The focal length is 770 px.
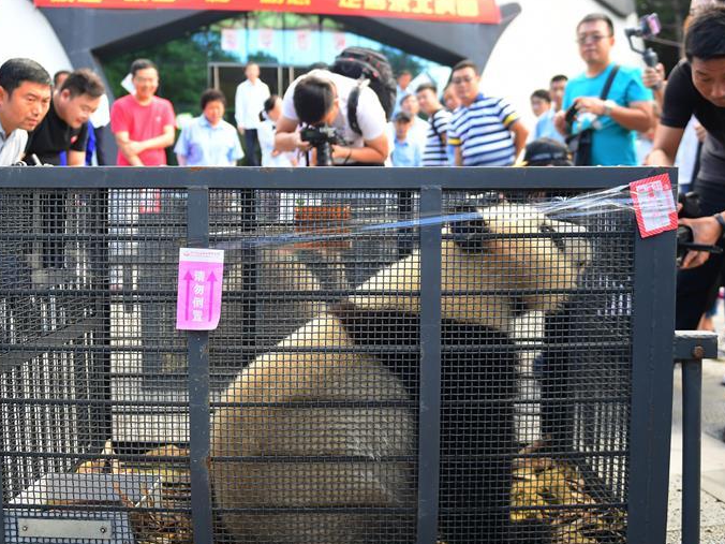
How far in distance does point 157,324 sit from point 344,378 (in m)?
0.52

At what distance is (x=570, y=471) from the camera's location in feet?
7.25

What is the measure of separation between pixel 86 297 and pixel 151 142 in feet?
19.6

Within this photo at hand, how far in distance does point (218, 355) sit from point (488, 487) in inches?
32.6

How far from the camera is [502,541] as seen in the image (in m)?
2.15

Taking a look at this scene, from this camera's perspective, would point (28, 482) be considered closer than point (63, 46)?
Yes

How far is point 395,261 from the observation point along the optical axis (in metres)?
2.05

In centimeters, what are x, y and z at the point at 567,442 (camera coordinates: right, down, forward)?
(57, 48, 217)

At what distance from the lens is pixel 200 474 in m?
2.05

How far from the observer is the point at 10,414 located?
2.08 meters

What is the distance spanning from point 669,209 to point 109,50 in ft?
50.2

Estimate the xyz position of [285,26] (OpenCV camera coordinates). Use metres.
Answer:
(-1.63, -5.23, 16.37)

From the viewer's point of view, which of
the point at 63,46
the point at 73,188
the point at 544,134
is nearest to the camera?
the point at 73,188

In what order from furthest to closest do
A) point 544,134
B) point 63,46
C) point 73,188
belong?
point 63,46 → point 544,134 → point 73,188

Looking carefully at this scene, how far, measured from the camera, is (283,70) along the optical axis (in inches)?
650

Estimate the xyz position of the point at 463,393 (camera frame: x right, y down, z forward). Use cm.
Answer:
(27, 33, 209)

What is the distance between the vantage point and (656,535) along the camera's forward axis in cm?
213

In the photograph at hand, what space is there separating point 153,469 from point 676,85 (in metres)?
2.77

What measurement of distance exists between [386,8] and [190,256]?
1509cm

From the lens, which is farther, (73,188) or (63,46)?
(63,46)

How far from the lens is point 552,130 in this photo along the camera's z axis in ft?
23.0

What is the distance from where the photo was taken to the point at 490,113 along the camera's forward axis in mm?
5063
